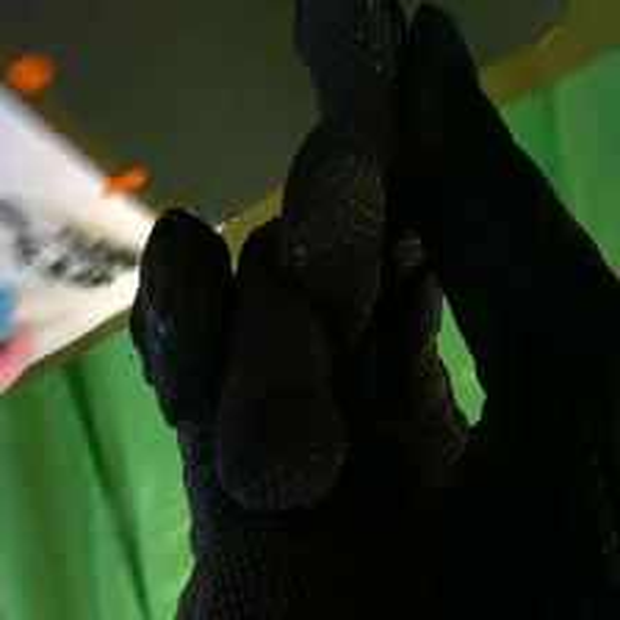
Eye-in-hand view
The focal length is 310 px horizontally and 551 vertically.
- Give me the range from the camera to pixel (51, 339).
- 38.7 cm
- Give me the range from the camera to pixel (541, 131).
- 81.2 cm
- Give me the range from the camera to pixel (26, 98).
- 15.8 cm
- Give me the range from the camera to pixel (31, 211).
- 21.3 cm
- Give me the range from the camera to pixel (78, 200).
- 22.5 cm
